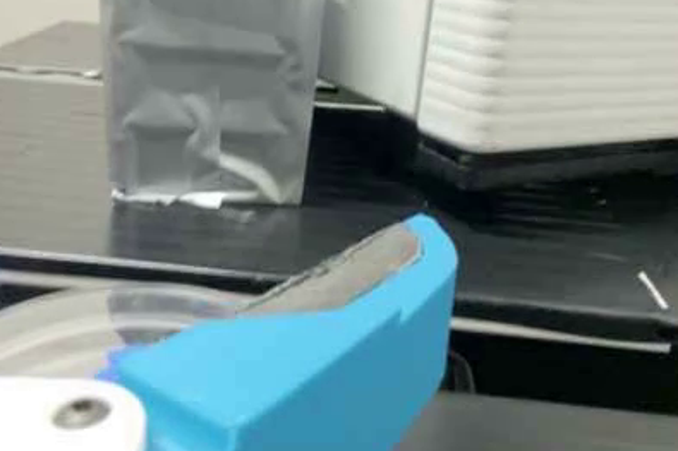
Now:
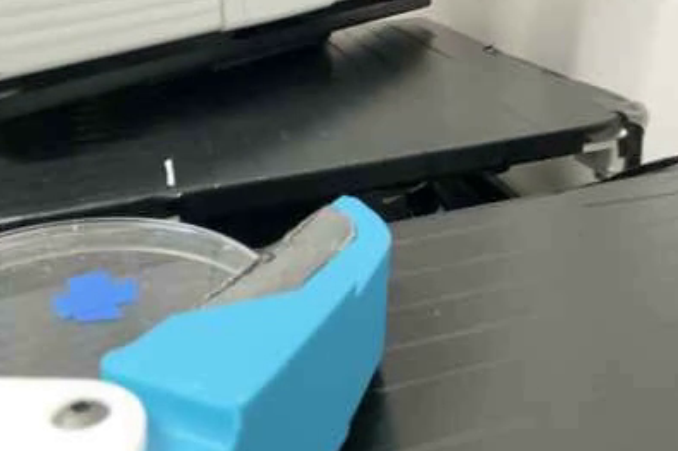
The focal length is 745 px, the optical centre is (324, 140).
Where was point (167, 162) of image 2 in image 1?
[641, 275]
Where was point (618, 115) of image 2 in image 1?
out of view
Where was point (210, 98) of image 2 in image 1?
[645, 203]
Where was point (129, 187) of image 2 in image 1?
[606, 295]
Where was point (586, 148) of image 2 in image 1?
out of view
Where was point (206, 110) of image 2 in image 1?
[649, 217]
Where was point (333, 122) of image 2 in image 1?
out of view
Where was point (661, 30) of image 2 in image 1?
out of view
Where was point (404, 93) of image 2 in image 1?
out of view
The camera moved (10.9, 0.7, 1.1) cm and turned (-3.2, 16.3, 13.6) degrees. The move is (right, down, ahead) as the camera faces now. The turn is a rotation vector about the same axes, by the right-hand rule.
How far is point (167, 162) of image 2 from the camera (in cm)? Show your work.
Same point in image 1: (641, 275)
Lens distortion: small
With the camera's turn undone = (641, 275) rotated by (3.2, -16.3, -13.6) degrees = (428, 176)
Disparity in x = 428 - 167 = 261 px
Pixels from centre = 428 - 324 = 104 px
Depth = (focal length * move right - pixels from centre * move ahead) / disparity = (745 * 10.9 - 104 * 1.1) / 261 = (8120.5 - 114.4) / 261 = 8006.1 / 261 = 30.7 cm
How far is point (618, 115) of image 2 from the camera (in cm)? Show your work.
Same point in image 1: out of view, so can't triangulate
Depth by eye: about 32.6 cm
